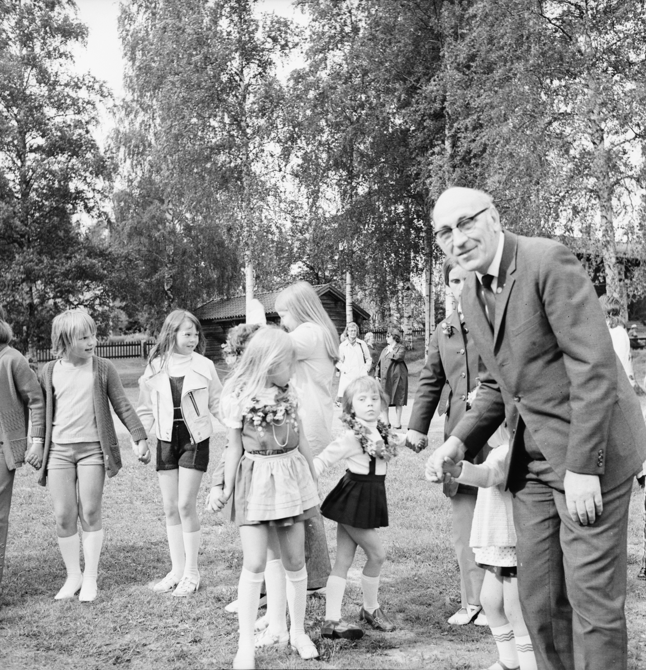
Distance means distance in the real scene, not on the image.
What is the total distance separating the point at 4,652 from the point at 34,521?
10.6 feet

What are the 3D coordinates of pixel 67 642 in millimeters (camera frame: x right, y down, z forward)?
(-1438, 1732, 3986)

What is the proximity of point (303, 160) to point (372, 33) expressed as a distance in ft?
15.3

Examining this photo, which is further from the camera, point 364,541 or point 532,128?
point 532,128

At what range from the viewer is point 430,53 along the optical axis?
23.5m

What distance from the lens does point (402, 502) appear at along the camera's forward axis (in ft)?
23.9

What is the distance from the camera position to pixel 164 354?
4.95 metres

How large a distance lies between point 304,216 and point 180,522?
2124 centimetres

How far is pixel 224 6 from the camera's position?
80.9ft

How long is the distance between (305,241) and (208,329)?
18.9m

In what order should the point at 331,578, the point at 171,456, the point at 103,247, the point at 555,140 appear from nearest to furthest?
the point at 331,578
the point at 171,456
the point at 555,140
the point at 103,247

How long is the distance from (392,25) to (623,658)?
23.6 meters

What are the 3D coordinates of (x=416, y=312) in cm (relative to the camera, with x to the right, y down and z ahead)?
(579, -140, 4391)

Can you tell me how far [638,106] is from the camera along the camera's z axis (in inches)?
709

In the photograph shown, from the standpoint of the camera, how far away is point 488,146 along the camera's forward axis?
19891 millimetres

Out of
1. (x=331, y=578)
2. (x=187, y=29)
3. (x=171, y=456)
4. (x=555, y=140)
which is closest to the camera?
(x=331, y=578)

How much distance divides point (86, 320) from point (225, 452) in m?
1.63

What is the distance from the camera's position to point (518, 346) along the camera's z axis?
2.66 m

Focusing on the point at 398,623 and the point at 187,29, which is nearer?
the point at 398,623

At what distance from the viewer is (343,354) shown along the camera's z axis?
14.2 meters

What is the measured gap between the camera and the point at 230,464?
12.3 ft

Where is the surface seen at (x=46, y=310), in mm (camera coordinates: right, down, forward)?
(-10419, -916, 26672)
